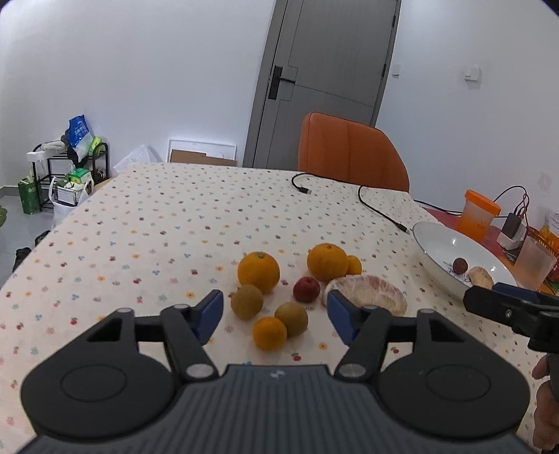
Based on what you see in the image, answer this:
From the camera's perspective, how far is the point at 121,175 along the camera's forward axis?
1.367 feet

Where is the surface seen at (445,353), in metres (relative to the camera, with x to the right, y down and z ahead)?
(0.049, 0.035, 0.058)

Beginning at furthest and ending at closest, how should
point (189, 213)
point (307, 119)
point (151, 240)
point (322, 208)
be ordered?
1. point (307, 119)
2. point (322, 208)
3. point (189, 213)
4. point (151, 240)

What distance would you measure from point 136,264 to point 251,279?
0.12 meters

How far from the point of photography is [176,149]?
63.72 inches

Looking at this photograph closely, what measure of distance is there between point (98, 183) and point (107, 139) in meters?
0.33

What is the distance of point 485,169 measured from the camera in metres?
0.83

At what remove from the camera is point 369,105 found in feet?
5.48

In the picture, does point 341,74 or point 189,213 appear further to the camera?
point 341,74

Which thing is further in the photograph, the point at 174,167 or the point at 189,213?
the point at 174,167

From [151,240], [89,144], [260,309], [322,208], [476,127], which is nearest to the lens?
[260,309]

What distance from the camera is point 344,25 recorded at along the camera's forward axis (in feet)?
4.40

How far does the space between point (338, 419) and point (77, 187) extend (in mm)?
1732

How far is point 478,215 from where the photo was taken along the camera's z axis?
466 millimetres

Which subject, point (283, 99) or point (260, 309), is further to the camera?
point (283, 99)

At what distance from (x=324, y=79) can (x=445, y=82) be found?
2.731 ft

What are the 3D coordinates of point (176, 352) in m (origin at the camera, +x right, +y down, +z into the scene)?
(-0.030, 0.035, 0.067)

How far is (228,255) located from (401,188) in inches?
29.98

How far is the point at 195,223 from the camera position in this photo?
0.33 meters

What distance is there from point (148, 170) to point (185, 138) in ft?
4.34

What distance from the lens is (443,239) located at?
39.6cm

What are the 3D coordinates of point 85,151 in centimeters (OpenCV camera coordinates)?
(-129.0, -55.4, 132.7)

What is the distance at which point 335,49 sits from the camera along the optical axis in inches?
56.41
